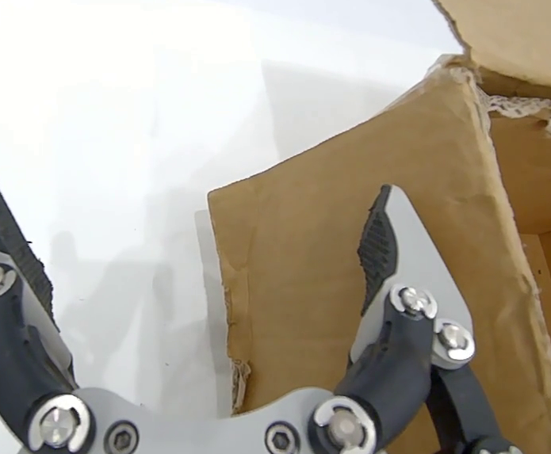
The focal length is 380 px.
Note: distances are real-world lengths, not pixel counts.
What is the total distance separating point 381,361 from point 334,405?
16 millimetres

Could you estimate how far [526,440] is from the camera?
0.343 feet

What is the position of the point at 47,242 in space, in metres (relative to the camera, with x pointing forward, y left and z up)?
(0.191, 0.123, -0.010)

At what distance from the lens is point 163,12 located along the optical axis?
267 mm

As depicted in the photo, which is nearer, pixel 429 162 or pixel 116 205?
pixel 429 162

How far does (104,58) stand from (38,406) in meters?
0.238

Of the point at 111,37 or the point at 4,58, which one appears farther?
the point at 111,37

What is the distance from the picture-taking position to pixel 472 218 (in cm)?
11.9

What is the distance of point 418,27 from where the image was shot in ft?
5.386

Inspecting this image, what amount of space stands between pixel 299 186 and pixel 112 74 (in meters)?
0.158

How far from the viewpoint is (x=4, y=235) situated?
0.081 m

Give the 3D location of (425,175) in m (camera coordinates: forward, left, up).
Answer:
(0.131, -0.048, 0.017)

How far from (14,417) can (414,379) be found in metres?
0.072

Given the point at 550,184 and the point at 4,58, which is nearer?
the point at 4,58

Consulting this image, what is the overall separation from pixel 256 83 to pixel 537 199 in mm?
209

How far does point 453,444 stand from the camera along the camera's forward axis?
0.085 metres

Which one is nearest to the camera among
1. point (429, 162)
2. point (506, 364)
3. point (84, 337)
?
point (506, 364)

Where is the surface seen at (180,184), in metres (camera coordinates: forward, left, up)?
(0.239, 0.061, 0.027)

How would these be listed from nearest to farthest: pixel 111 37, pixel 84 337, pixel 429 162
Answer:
pixel 429 162 < pixel 84 337 < pixel 111 37

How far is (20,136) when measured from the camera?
19.4 cm

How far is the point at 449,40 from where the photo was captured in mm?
1717

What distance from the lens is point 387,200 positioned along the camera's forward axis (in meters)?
0.118
